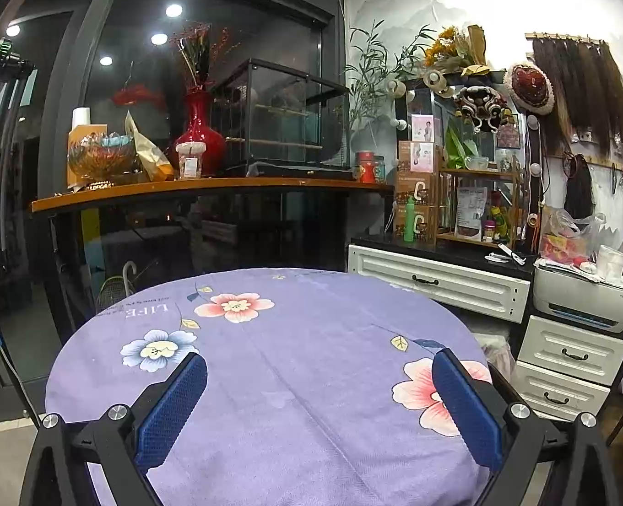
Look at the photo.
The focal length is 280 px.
<question>More than 30 cm between the camera and pixel (327,316)?</question>
<answer>yep</answer>
<question>Which of the two, the white drawers at (437,282) or the purple flowered tablecloth at (300,377), is further from the camera?</question>
<answer>the white drawers</answer>
<question>the camera and pixel (227,344) less than 100 cm apart?</question>
<answer>yep</answer>
<question>What is the depth value of pixel (468,62)? I need it in cm. Round it.</question>
<answer>approx. 96 cm</answer>
